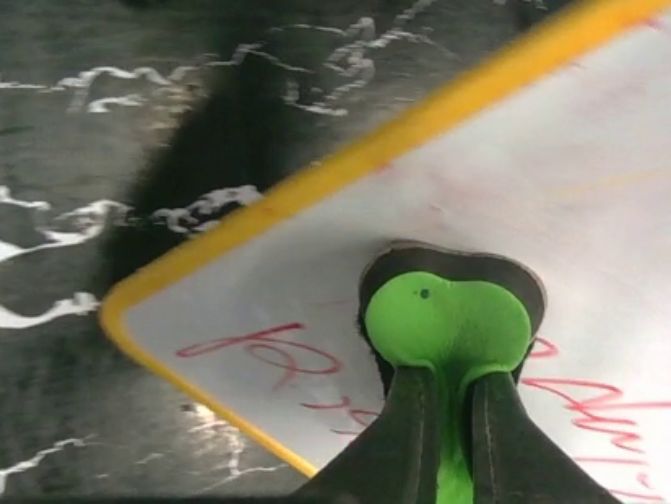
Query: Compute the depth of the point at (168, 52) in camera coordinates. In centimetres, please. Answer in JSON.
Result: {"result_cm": 21.4}
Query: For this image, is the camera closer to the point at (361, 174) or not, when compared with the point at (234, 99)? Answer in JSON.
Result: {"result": true}
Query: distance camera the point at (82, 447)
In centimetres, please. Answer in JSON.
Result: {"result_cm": 21.6}
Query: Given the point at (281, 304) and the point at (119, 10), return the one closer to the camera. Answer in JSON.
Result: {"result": "point at (281, 304)"}
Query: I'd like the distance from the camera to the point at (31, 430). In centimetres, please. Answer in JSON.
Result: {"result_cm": 21.1}
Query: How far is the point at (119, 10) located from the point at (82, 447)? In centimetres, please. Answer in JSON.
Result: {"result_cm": 12.3}
